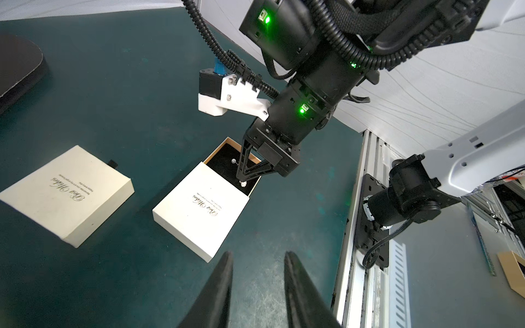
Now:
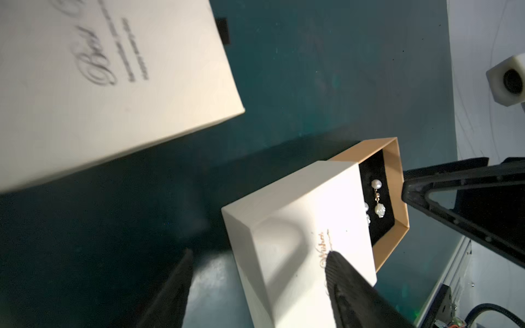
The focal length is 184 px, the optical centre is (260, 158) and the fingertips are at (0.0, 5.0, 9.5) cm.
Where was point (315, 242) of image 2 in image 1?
[192, 200]
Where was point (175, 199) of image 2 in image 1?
[130, 226]
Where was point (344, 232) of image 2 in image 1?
[209, 189]
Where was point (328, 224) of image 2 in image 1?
[196, 190]
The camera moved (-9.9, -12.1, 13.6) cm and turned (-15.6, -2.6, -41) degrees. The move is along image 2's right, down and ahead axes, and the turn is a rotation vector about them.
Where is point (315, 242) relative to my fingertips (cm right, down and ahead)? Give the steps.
Match in image 1: (192, 200)
Lens distortion: small
With the camera's turn undone = (192, 200) rotated by (15.6, 2.6, 41) degrees = (207, 102)
Parallax in y = 102 − 242 = -140 px
Pixels from centre = 102 − 158 = -56 px
Depth = (focal length × move down − pixels from centre × move ahead) ÷ parallax = (184 × (-12.1) − (-56) × 13.6) ÷ (-140) = (-2226.4 − (-761.6)) ÷ (-140) = -1464.8 ÷ (-140) = 10.5 cm
Right of the camera ≈ 3.1 cm
Down from the camera ≈ 4.5 cm
Offset = (right, down, depth) − fingertips = (3.1, 4.5, 10.5) − (0.0, 5.0, 9.5) = (3.1, -0.5, 1.0) cm
Between the fingers? maybe
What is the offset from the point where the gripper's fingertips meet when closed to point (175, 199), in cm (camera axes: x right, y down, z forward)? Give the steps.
Match in image 1: (130, 226)
Lens distortion: small
With the camera's turn undone = (130, 226) rotated by (15.6, 2.6, 41) degrees = (146, 81)
Parallax in y = 81 − 199 = -118 px
Pixels from centre = 81 − 158 = -77 px
Depth = (focal length × move down − pixels from centre × move ahead) ÷ parallax = (184 × (-12.1) − (-77) × 13.6) ÷ (-118) = (-2226.4 − (-1047.2)) ÷ (-118) = -1179.2 ÷ (-118) = 10.0 cm
Right of the camera = (x − centre x) × depth ÷ focal length = (175 − 260) × 10.0 ÷ 184 = -4.6 cm
Down from the camera = (y − centre y) × depth ÷ focal length = (199 − 158) × 10.0 ÷ 184 = 2.2 cm
Offset = (right, down, depth) − fingertips = (-4.6, 2.2, 10.0) − (0.0, 5.0, 9.5) = (-4.6, -2.8, 0.5) cm
Between the fingers? no
